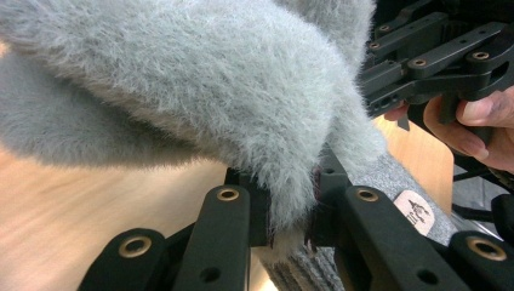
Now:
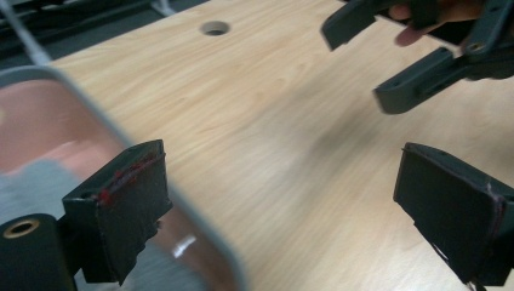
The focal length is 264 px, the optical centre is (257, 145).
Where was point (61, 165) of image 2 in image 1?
out of view
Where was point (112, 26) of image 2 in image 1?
out of view
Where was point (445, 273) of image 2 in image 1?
out of view
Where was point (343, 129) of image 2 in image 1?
hidden
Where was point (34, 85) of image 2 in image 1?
out of view
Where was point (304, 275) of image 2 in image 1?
out of view
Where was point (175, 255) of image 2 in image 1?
out of view
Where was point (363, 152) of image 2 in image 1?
hidden
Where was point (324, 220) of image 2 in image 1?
out of view
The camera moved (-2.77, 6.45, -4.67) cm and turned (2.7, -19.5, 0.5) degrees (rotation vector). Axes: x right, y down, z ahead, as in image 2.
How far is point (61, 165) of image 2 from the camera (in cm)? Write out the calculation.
Same point in image 1: out of view, so can't triangulate
Depth ≈ 25.9 cm
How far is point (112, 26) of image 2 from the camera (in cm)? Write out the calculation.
Same point in image 1: out of view, so can't triangulate
Depth ≈ 157.5 cm
